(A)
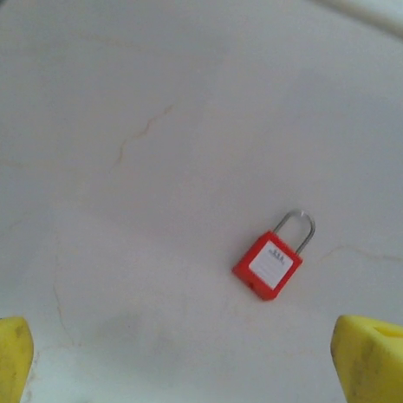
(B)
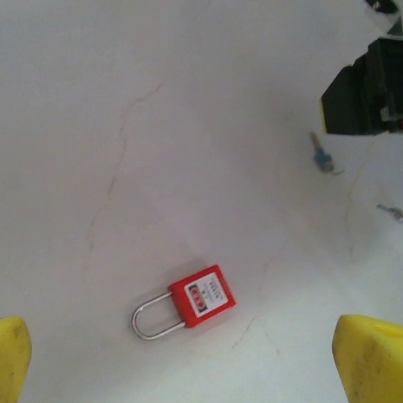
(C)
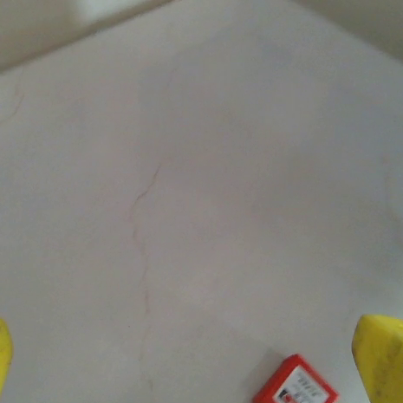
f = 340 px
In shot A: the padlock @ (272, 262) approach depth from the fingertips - 165 mm
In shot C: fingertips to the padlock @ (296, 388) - 187 mm
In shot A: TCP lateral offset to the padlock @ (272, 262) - Right 77 mm
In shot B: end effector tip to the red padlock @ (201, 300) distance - 191 mm
